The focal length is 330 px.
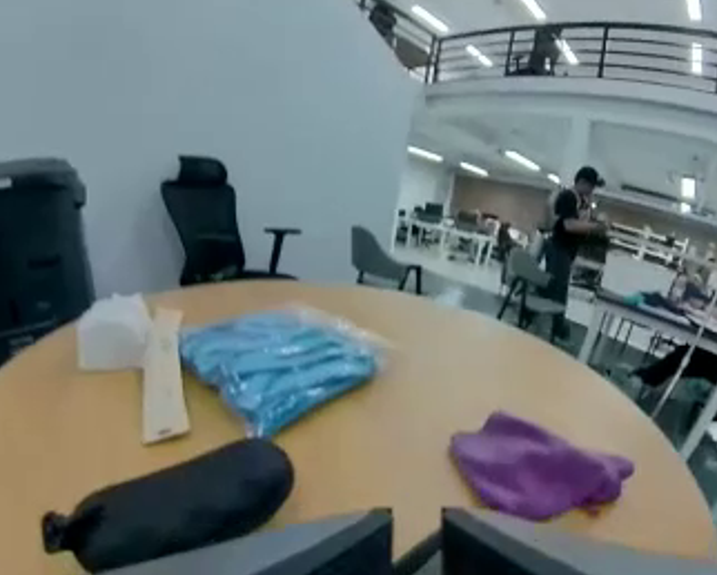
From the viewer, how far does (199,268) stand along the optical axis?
166.6cm

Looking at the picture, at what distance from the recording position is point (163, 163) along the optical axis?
1.783 metres

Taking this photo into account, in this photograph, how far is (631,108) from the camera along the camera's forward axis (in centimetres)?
267.6

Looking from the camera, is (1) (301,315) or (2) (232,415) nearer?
(2) (232,415)

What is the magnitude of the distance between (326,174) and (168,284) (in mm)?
1320

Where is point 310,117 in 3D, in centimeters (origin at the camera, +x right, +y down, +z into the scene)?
(-35.2, -118.2, 229.6)

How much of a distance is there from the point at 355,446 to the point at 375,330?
31.4 centimetres

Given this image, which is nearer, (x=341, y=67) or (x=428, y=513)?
(x=428, y=513)

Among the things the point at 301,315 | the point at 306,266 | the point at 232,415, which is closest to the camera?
the point at 232,415

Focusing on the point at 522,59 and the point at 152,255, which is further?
the point at 522,59

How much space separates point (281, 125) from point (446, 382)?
7.199ft

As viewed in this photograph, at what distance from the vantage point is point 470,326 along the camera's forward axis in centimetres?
71.1

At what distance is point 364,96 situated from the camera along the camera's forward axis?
2526 mm

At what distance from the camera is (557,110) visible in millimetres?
3296

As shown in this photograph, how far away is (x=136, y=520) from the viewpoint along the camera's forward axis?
0.156 m

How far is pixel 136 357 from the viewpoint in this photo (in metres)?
0.403

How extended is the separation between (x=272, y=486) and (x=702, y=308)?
223.4 cm

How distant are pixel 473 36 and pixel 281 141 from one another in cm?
400.8

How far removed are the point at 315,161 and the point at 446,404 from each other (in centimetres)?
232.9

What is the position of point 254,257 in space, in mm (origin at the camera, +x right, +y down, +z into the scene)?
(-704, -211, 2321)

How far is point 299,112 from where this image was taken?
2232 millimetres

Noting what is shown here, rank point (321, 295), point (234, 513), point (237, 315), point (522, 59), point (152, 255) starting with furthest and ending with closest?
point (522, 59) → point (152, 255) → point (321, 295) → point (237, 315) → point (234, 513)

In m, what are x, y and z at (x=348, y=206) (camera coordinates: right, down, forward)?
(-0.088, -0.659, 2.758)
